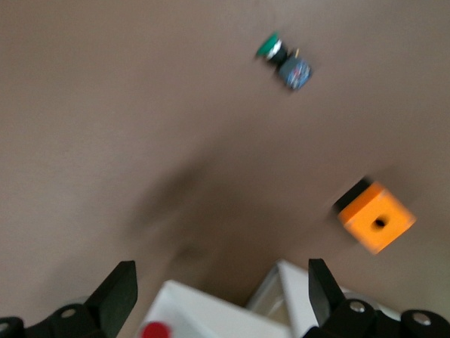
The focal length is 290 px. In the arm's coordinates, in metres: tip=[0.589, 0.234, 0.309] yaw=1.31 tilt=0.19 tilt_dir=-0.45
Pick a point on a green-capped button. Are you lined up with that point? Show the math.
Green-capped button: at (282, 59)
Where the gripper would land: (239, 136)
Gap right in the image ≈ 0.061 m
Gap up in the image ≈ 0.116 m
Image right, in the arm's axes = (cos(yaw), sin(yaw)) = (cos(1.31), sin(1.31)) = (0.258, 0.966)
Image up, in the arm's axes = (-sin(yaw), cos(yaw)) = (-0.966, 0.258)
Move = gap right × image right + gap up × image up = 0.061 × (0.258, 0.966) + 0.116 × (-0.966, 0.258) = (-0.096, 0.089) m
Goal = tip + move = (0.589, 0.234) + (-0.096, 0.089) = (0.493, 0.323) m
Length of the move = √((-0.096)² + 0.089²) = 0.131 m
Lined up (within 0.02 m)? 0.131 ≥ 0.02, so no
